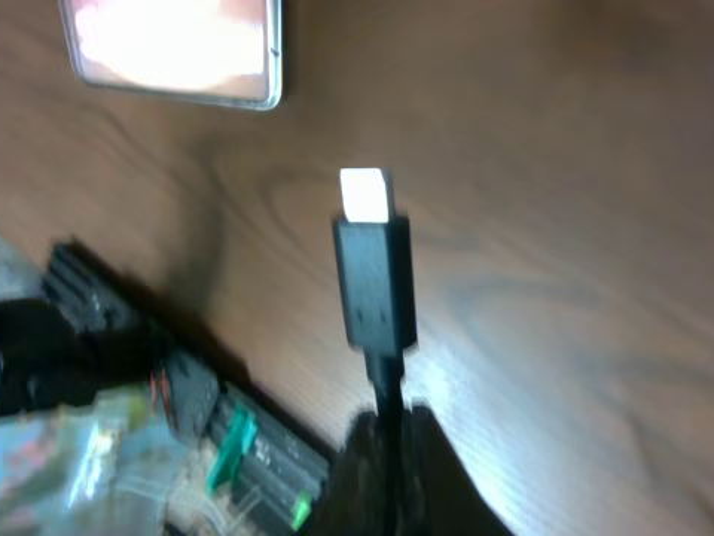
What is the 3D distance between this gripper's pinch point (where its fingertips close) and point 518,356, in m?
0.26

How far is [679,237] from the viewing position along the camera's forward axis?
0.28 meters

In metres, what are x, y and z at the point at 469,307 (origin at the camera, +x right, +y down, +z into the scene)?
(0.081, 0.028, 0.343)

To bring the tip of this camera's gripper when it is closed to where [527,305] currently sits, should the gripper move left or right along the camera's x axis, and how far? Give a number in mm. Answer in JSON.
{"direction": "right", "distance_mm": 112}

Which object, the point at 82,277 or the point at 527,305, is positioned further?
the point at 82,277

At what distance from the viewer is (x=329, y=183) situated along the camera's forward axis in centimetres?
40.5

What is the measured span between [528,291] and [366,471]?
28.0 cm

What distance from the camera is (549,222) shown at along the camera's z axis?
31.9 cm

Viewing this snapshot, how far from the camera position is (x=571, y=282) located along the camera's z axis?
31.1cm

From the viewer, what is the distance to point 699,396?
0.896 feet

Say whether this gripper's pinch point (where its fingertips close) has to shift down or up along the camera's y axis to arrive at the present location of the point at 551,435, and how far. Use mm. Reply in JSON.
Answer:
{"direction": "down", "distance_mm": 76}

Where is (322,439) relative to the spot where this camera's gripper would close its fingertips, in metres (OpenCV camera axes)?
(-0.033, 0.107, 0.304)

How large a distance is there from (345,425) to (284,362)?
7.6 centimetres

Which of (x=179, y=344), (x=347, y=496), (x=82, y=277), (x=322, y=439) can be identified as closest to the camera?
(x=347, y=496)

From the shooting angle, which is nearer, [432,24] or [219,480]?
[432,24]

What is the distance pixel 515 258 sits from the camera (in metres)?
0.33

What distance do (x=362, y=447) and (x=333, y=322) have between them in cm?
32.4

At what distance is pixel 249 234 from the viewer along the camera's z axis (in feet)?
1.46

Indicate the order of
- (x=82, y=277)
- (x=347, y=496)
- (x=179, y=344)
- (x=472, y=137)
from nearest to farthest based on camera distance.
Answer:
(x=347, y=496) → (x=472, y=137) → (x=179, y=344) → (x=82, y=277)

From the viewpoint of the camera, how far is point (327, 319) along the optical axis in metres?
0.40

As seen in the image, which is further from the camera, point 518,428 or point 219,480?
point 219,480

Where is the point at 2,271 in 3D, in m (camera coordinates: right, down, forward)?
(-0.647, 0.007, 0.905)

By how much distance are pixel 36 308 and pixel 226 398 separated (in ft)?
0.54

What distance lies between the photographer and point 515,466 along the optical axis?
32.3 cm

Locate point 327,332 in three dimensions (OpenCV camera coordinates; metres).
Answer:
(-0.023, 0.053, 0.400)

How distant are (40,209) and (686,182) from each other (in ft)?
2.23

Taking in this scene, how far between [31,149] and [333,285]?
0.48 meters
